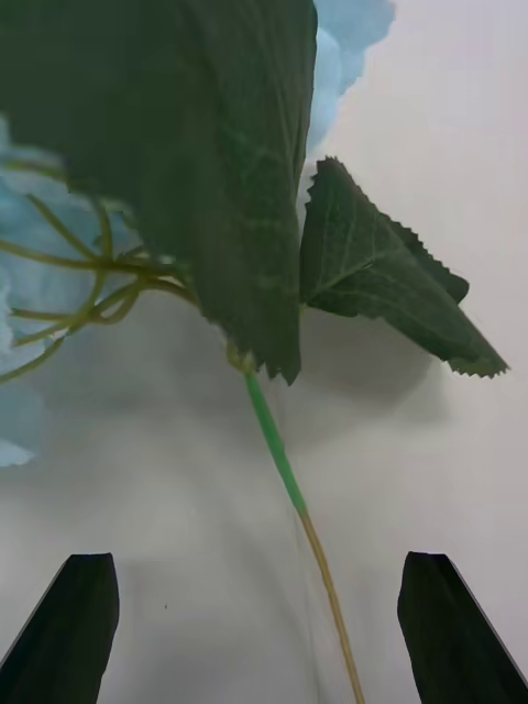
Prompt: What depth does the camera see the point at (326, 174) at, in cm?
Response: 12.7 centimetres

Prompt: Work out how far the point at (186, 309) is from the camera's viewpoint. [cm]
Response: 14.5 centimetres

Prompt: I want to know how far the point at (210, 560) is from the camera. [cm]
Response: 13.5 centimetres

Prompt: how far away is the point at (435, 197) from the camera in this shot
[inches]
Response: 7.4 inches

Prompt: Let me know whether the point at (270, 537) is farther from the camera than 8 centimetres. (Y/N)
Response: Y

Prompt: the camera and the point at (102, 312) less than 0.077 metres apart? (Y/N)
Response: N

